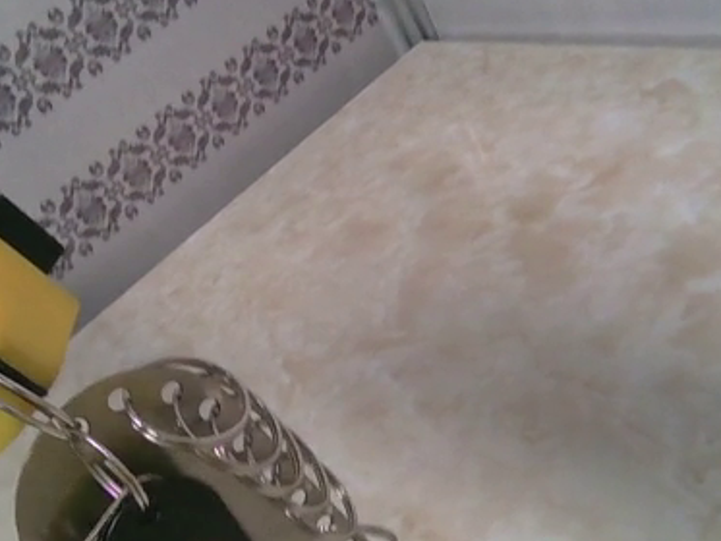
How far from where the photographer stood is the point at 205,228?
2.542 ft

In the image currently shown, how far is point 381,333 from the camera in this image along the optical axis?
519mm

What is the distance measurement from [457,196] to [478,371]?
0.194 meters

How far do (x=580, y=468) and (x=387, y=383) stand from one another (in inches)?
5.73

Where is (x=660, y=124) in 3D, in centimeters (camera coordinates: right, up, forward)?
(21.6, 10.5, 54.6)

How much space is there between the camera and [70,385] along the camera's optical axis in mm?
666

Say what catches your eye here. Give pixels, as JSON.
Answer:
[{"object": "black-headed key", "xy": [173, 526]}]

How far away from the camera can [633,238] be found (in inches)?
18.53

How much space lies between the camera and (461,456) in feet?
1.334

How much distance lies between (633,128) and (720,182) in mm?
104

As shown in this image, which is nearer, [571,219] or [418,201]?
[571,219]

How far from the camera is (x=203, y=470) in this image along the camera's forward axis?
0.447ft

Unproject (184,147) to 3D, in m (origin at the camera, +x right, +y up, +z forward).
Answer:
(-0.185, 0.129, 0.809)

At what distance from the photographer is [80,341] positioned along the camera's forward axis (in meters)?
0.722

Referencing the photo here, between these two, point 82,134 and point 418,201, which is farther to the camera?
point 82,134

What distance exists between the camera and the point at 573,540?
0.341m

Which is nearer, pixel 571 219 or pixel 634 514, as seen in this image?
pixel 634 514

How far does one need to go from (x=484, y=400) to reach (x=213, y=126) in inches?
19.99
